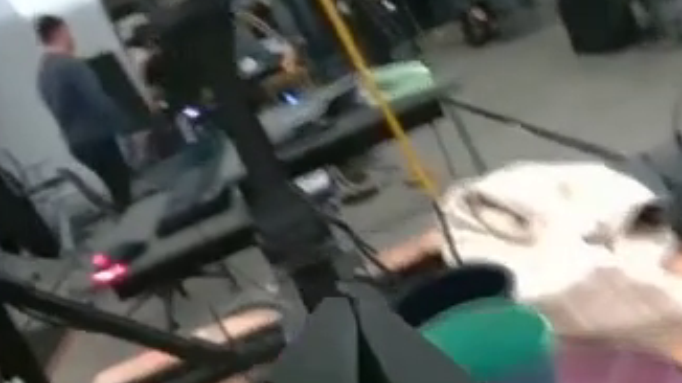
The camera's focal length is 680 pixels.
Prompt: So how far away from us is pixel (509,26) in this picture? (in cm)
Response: 600.5 cm from the camera.

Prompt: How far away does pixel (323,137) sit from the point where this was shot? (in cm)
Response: About 121.5 cm from the camera.

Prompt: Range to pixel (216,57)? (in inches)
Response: Around 28.2 in.

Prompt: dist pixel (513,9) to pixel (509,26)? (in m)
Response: roughly 0.144 m

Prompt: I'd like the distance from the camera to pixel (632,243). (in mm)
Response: It's about 704 mm away.

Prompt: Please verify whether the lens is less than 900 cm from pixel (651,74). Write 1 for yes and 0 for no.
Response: 1

